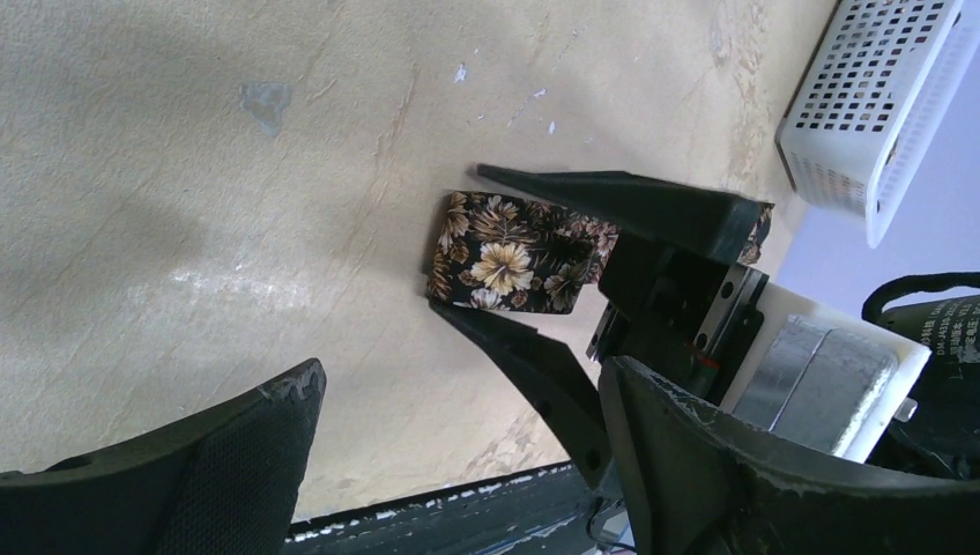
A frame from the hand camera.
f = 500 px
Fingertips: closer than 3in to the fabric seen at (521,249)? Nope.
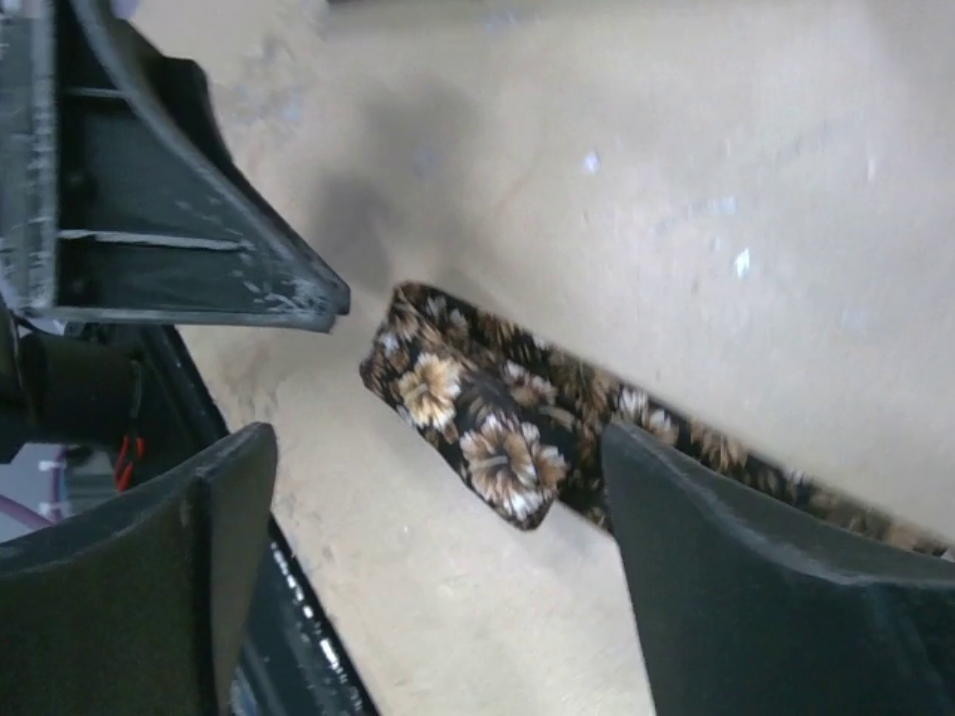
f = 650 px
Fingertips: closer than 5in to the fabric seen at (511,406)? Yep.
